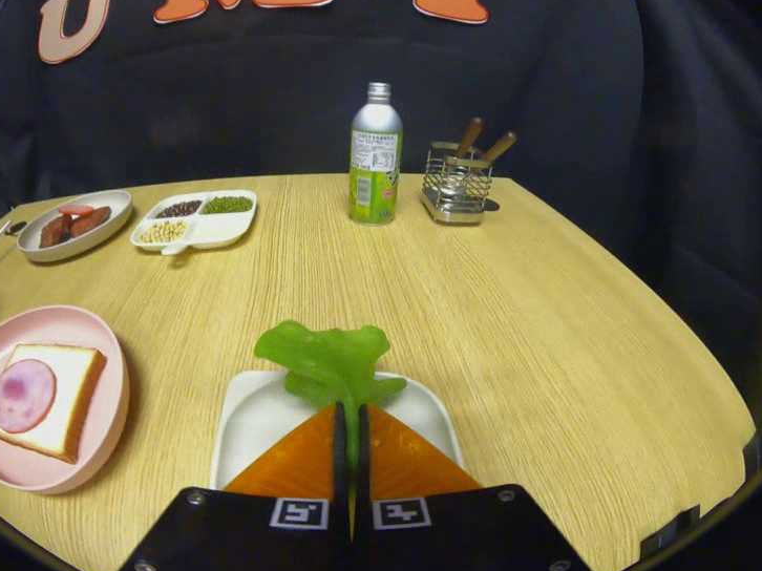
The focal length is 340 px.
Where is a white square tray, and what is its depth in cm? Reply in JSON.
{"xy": [260, 411], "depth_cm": 20.3}
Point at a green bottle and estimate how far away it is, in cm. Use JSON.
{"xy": [375, 159], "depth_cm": 40.9}
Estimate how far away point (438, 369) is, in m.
0.24
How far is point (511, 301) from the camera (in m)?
0.32
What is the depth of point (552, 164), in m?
0.69
